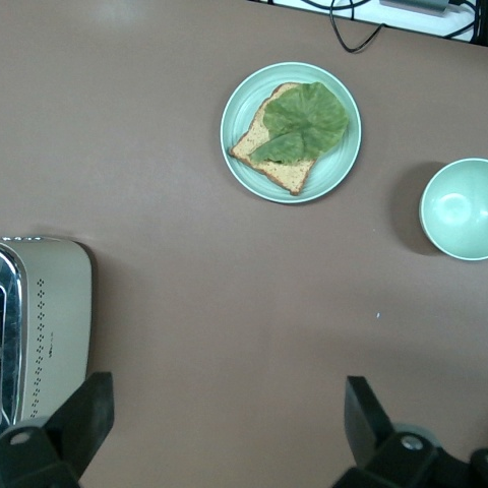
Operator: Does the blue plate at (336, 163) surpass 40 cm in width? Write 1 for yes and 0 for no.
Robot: 0
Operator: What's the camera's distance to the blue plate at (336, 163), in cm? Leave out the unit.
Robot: 56.2
